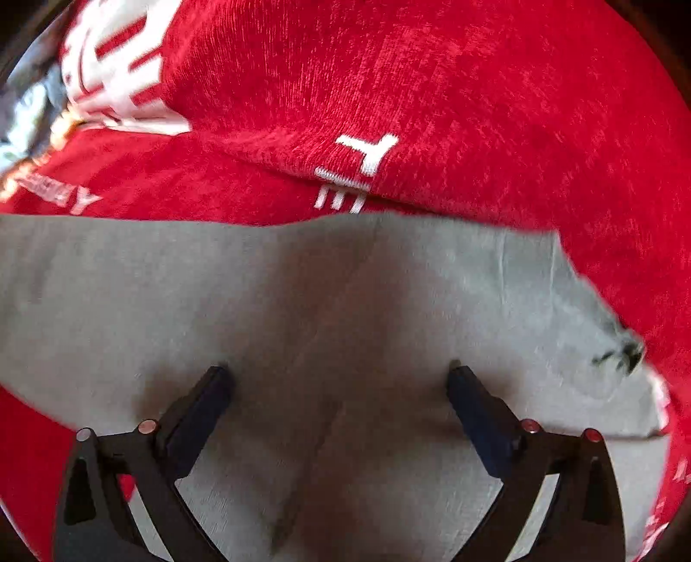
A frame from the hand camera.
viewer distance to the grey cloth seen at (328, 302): 12.9 cm
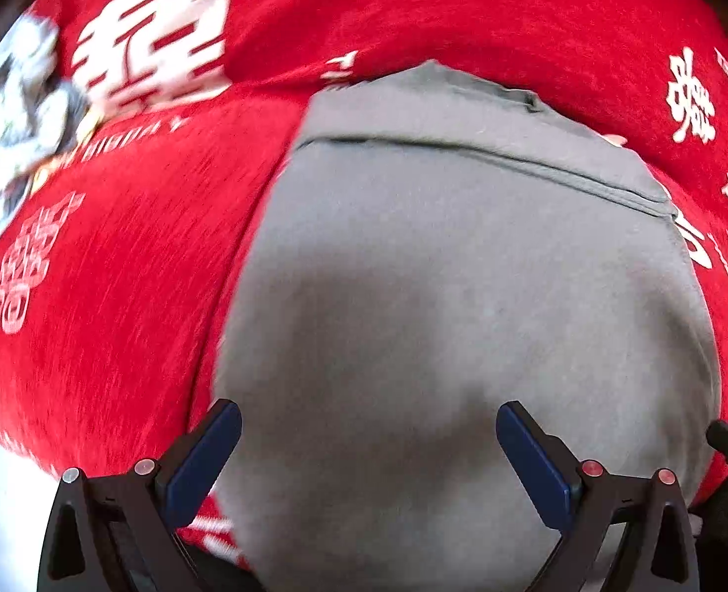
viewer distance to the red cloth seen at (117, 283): 17.1 cm
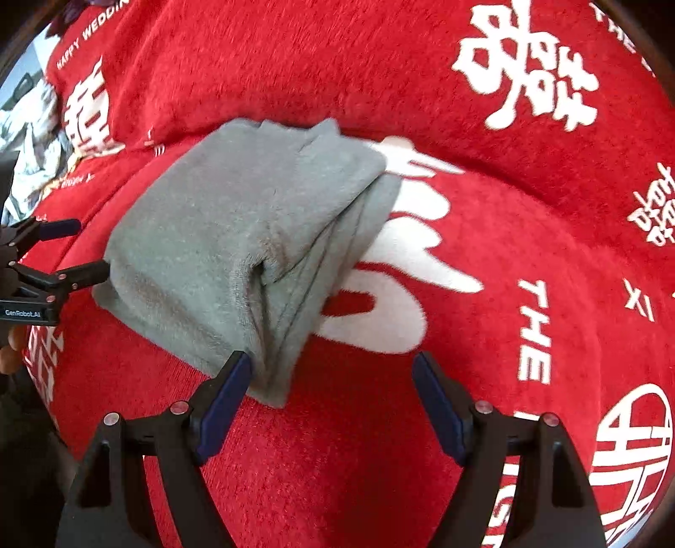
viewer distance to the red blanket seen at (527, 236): 21.6 cm
